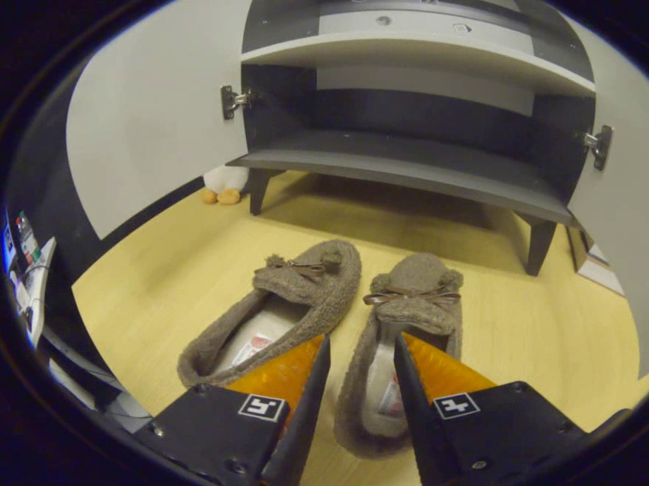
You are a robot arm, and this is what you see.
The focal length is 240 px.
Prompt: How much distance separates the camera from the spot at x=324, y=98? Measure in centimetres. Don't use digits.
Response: forty centimetres

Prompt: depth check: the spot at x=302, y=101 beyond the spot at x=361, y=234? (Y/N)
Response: Y

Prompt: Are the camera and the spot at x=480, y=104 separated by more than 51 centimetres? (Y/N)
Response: N

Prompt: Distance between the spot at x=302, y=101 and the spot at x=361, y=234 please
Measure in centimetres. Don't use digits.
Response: thirty-one centimetres

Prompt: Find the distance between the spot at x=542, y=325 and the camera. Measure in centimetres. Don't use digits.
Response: sixteen centimetres

